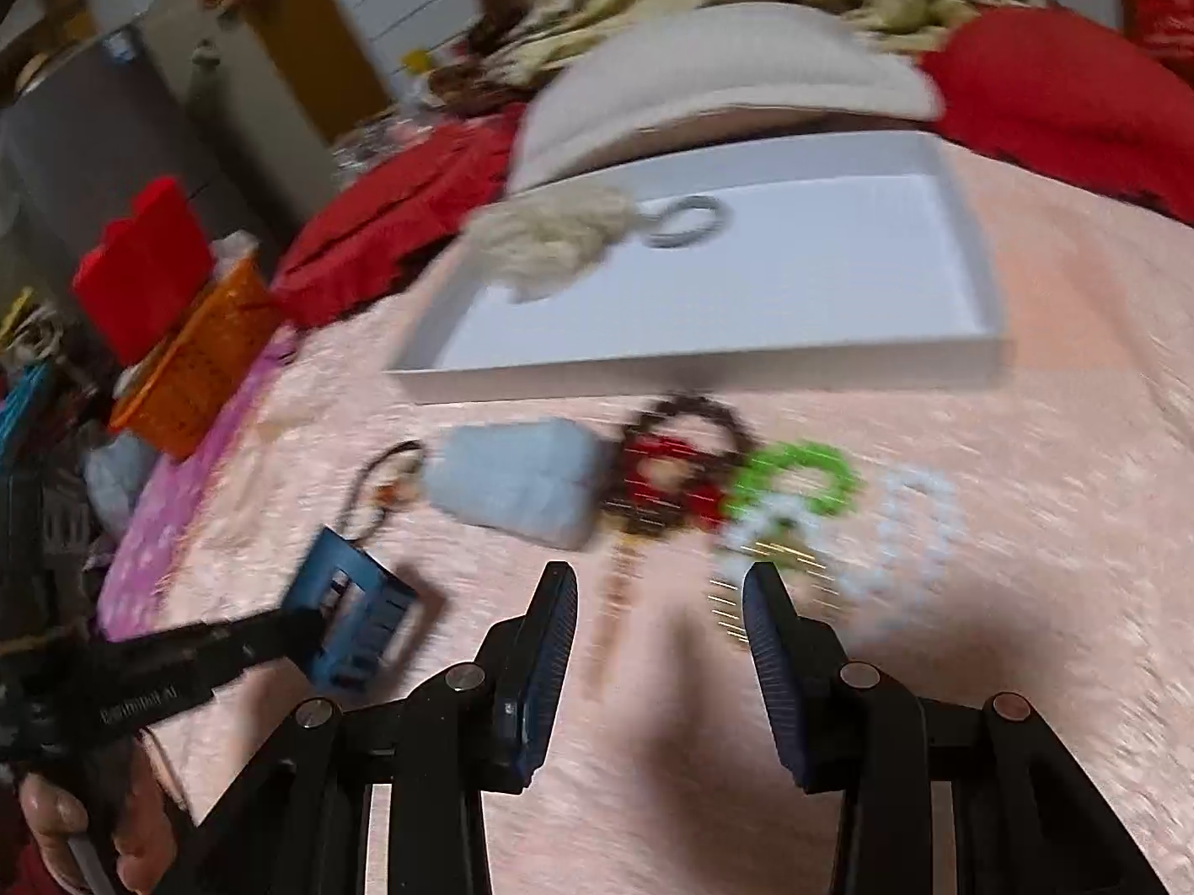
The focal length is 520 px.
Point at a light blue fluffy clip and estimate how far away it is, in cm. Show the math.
Location: (531, 480)
Edges: (499, 529), (530, 422)
Span in pixels = √((530 - 499)² + (529 - 422)²) = 111 px
Actual span ≈ 4.5 cm
Distance = focal length · actual span / span in pixels = 520 · 4.5 / 111 = 21.1 cm
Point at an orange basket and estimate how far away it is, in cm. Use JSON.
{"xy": [222, 336], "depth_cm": 49.9}
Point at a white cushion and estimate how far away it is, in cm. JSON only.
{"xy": [737, 70], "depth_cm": 32.6}
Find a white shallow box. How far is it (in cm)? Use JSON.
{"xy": [849, 271], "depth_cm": 25.1}
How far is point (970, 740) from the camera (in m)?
0.061
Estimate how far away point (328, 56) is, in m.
0.890
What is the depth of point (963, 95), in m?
0.296
